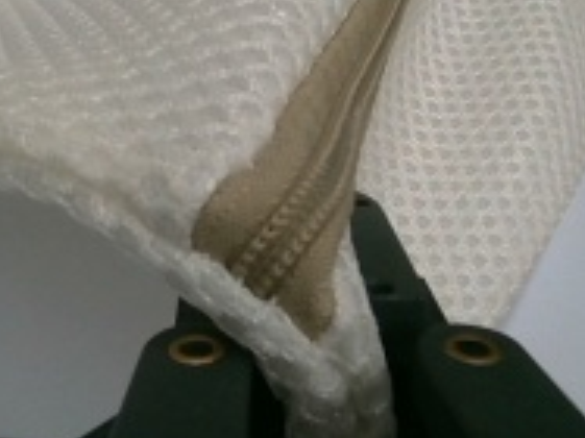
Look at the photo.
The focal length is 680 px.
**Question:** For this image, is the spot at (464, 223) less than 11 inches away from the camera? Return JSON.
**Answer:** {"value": true}

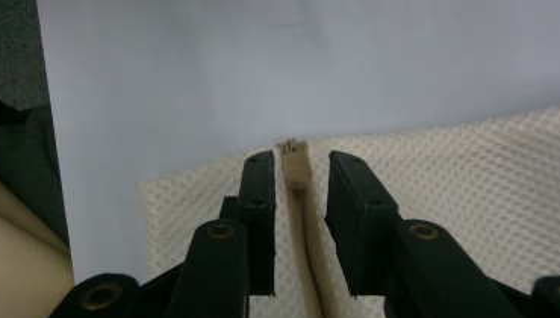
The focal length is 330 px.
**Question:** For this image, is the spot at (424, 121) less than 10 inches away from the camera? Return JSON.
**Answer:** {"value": true}

